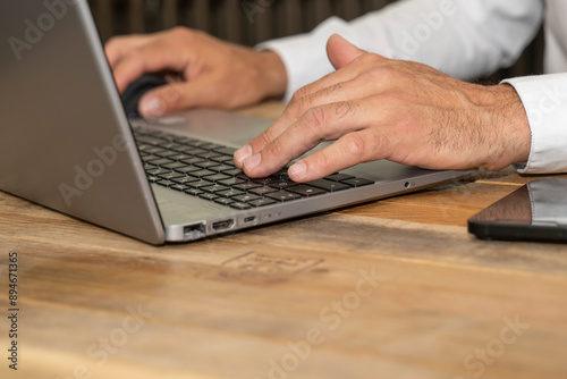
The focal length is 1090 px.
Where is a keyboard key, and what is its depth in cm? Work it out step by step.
Location: (329, 185)
Edges: (307, 183), (349, 187)
Apparent span = √((349 − 307)² + (187 − 183)²) = 42 px
Physical span ≈ 3.1 cm
Depth = focal length × physical span / apparent span = 1090 × 3.1 / 42 = 80.5 cm
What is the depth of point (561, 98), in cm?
89.0
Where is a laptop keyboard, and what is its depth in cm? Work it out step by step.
Location: (222, 174)
Edges: (141, 156), (372, 183)
Apparent span = √((372 − 141)² + (183 − 156)²) = 233 px
Physical span ≈ 18.0 cm
Depth = focal length × physical span / apparent span = 1090 × 18.0 / 233 = 84.2 cm
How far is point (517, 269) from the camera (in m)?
0.677
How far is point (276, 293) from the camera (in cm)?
65.8
